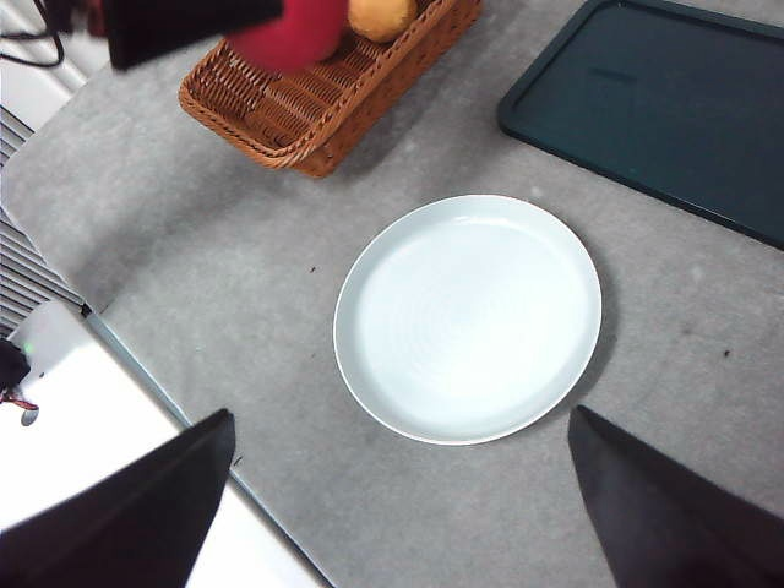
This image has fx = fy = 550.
Q: What's the distance between the white plate near (381, 369) and the tomato near (295, 30) in cm? Reply in plain English.
A: The estimated distance from the tomato to the white plate is 22.2 cm.
Q: Not the length, the width: how wide is the white plate in cm? Reply in plain English.
A: The width across the white plate works out to 18.5 cm.
Q: The tomato is how far from the camera in cm? Reply in plain English.
A: The tomato lies at roughly 27.0 cm from the camera.
Q: What distance separates the white plate from the camera in cm? Reply in plain English.
A: The range from the camera to the white plate is 39.2 cm.
